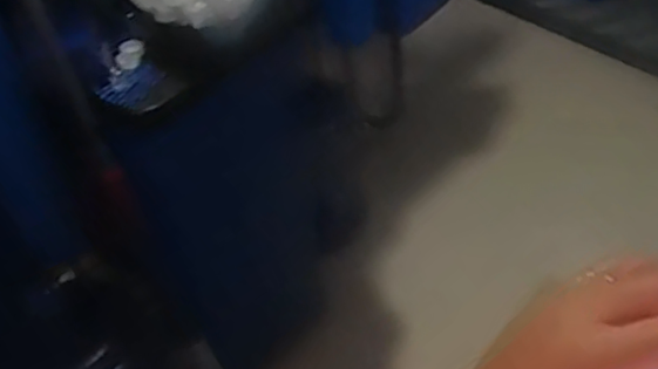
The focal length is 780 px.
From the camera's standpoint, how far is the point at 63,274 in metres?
1.503

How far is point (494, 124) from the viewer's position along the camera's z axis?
217.5 cm

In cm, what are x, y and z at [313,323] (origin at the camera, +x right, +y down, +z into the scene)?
(-3.5, 33.3, 187.8)

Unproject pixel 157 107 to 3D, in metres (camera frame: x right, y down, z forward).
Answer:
(-0.244, -0.111, 1.119)

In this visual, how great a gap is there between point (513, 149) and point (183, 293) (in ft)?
3.357

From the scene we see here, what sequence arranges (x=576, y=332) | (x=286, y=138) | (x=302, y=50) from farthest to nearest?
1. (x=302, y=50)
2. (x=286, y=138)
3. (x=576, y=332)

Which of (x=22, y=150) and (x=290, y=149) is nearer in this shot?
(x=22, y=150)

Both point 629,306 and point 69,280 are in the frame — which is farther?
point 69,280

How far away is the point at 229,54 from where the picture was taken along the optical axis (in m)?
1.327

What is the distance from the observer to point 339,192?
1705mm

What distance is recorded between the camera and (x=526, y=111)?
2192 millimetres

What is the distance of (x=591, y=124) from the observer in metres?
2.196

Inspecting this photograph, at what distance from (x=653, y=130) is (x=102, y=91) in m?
1.656

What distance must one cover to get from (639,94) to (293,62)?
3.577 ft

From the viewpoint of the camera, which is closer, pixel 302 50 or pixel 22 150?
pixel 22 150

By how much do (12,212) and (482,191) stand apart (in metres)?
1.203

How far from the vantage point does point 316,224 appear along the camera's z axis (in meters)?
1.698

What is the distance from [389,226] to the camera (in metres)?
1.894

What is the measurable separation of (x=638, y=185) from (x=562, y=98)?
326 millimetres

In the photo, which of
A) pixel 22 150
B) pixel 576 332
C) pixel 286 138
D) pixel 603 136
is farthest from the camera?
pixel 603 136

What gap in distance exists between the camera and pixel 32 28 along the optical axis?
1.093 metres

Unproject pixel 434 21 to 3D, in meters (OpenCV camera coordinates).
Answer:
(0.317, -0.489, 2.303)

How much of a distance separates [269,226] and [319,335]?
40.3 centimetres
